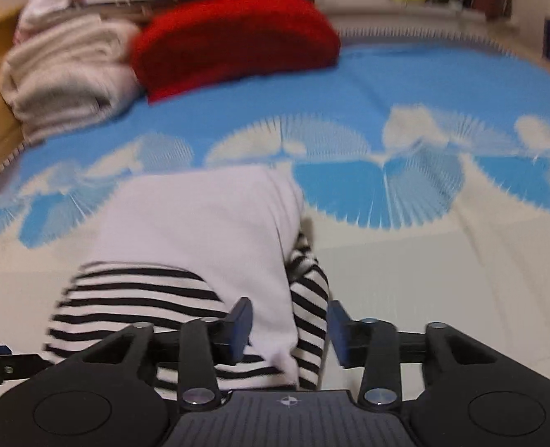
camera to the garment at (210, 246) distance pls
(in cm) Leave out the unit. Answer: 26.1
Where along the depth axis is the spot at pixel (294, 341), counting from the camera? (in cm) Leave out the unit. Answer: 22.0
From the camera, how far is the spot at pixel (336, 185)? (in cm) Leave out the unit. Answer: 41.4
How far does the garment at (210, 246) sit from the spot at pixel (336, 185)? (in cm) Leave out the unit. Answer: 21.8
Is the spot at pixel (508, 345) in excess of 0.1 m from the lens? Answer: yes
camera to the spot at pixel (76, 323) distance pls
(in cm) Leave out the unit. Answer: 22.0
